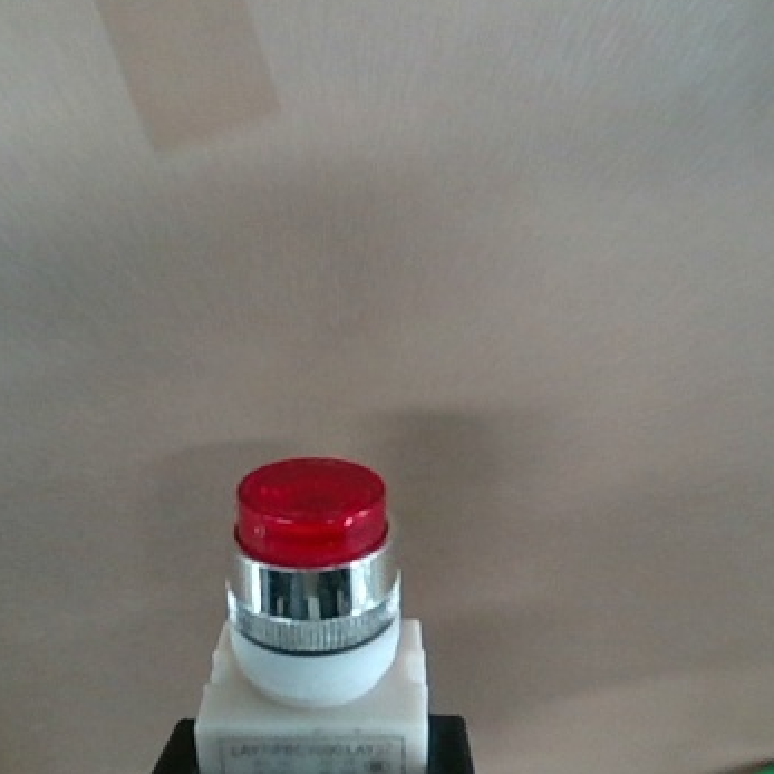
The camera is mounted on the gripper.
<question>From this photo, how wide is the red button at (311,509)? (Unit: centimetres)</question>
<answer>approx. 2.2 cm</answer>
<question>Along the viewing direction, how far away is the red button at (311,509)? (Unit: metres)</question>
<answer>approx. 0.128 m</answer>
